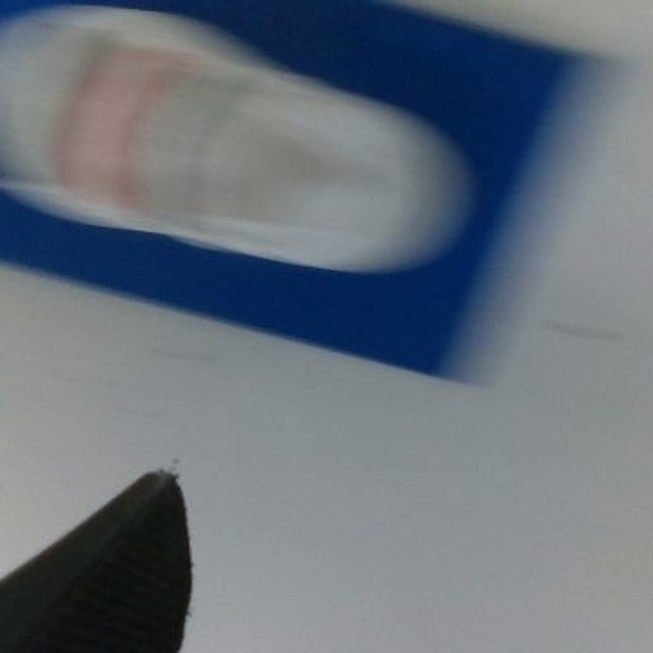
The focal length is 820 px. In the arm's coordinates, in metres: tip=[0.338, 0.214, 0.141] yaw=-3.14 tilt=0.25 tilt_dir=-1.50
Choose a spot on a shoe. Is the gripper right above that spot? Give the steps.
Shoe: pixel (198, 155)
Spot straight below the gripper: (415, 390)
Error right in the picture ~ -0.063 m
Error up in the picture ~ 0.070 m
Picture right, in the arm's axes = (cos(yaw), sin(yaw)) = (cos(-3.14), sin(-3.14)) = (-1.000, -0.002)
Picture up, in the arm's axes = (-sin(yaw), cos(yaw)) = (0.002, -1.000)
Move = error right * picture right + error up * picture up = -0.063 * (-1.000, -0.002) + 0.070 * (0.002, -1.000) = (0.063, -0.070) m
Target = tip + move = (0.338, 0.214) + (0.063, -0.070) = (0.401, 0.144) m
Length of the move = sqrt(0.063**2 + (-0.070)**2) = 0.094 m
Lined up (within 0.02 m)? 0.094 >= 0.02, so no
